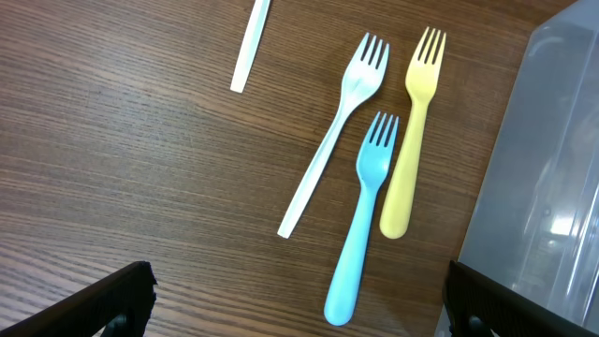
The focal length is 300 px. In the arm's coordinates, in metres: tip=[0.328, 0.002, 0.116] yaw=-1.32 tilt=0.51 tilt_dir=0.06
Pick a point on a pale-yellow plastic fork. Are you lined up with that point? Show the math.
Pale-yellow plastic fork: pixel (425, 65)
Spot straight below the gripper: (279, 222)
Gap right in the image ≈ 0.110 m
Gap up in the image ≈ 0.120 m
Image right, in the arm's axes = (cos(yaw), sin(yaw)) = (cos(-1.32), sin(-1.32)) = (0.248, -0.969)
Image up, in the arm's axes = (-sin(yaw), cos(yaw)) = (0.969, 0.248)
Move = gap right · image right + gap up · image up = 0.110 · (0.248, -0.969) + 0.120 · (0.969, 0.248) = (0.144, -0.077) m
Goal = tip + move = (0.328, 0.002) + (0.144, -0.077) = (0.472, -0.075) m
Length of the move = √(0.144² + (-0.077)²) = 0.163 m
Lined up (within 0.02 m)? 0.163 ≥ 0.02, so no
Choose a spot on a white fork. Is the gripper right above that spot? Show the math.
White fork: pixel (365, 71)
Spot straight below the gripper: (279, 222)
Gap right in the image ≈ 0.060 m
Gap up in the image ≈ 0.110 m
Image right, in the arm's axes = (cos(yaw), sin(yaw)) = (cos(-1.32), sin(-1.32)) = (0.248, -0.969)
Image up, in the arm's axes = (-sin(yaw), cos(yaw)) = (0.969, 0.248)
Move = gap right · image right + gap up · image up = 0.060 · (0.248, -0.969) + 0.110 · (0.969, 0.248) = (0.121, -0.031) m
Goal = tip + move = (0.328, 0.002) + (0.121, -0.031) = (0.449, -0.029) m
Length of the move = √(0.121² + (-0.031)²) = 0.125 m
Lined up (within 0.02 m)? 0.125 ≥ 0.02, so no
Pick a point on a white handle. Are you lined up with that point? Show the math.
White handle: pixel (316, 167)
Spot straight below the gripper: (279, 222)
Gap right in the image ≈ 0.027 m
Gap up in the image ≈ 0.041 m
Image right, in the arm's axes = (cos(yaw), sin(yaw)) = (cos(-1.32), sin(-1.32)) = (0.248, -0.969)
Image up, in the arm's axes = (-sin(yaw), cos(yaw)) = (0.969, 0.248)
Move = gap right · image right + gap up · image up = 0.027 · (0.248, -0.969) + 0.041 · (0.969, 0.248) = (0.046, -0.016) m
Goal = tip + move = (0.328, 0.002) + (0.046, -0.016) = (0.374, -0.014) m
Length of the move = √(0.046² + (-0.016)²) = 0.049 m
Lined up (within 0.02 m)? 0.049 ≥ 0.02, so no
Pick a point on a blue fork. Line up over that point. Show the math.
Blue fork: pixel (375, 153)
Spot straight below the gripper: (279, 222)
Gap right in the image ≈ 0.071 m
Gap up in the image ≈ 0.051 m
Image right, in the arm's axes = (cos(yaw), sin(yaw)) = (cos(-1.32), sin(-1.32)) = (0.248, -0.969)
Image up, in the arm's axes = (-sin(yaw), cos(yaw)) = (0.969, 0.248)
Move = gap right · image right + gap up · image up = 0.071 · (0.248, -0.969) + 0.051 · (0.969, 0.248) = (0.067, -0.056) m
Goal = tip + move = (0.328, 0.002) + (0.067, -0.056) = (0.395, -0.054) m
Length of the move = √(0.067² + (-0.056)²) = 0.087 m
Lined up already (within 0.02 m)? 0.087 ≥ 0.02, so no
